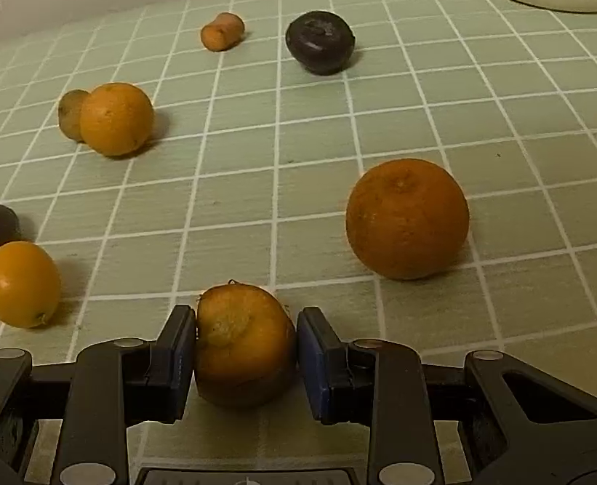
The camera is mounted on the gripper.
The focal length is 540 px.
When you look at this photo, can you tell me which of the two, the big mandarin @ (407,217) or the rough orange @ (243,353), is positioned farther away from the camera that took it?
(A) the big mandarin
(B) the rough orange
A

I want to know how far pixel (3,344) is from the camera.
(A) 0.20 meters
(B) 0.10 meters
A

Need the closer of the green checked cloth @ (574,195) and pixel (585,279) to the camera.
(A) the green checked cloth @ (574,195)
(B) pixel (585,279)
B

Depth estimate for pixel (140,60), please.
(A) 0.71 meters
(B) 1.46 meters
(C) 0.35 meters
C

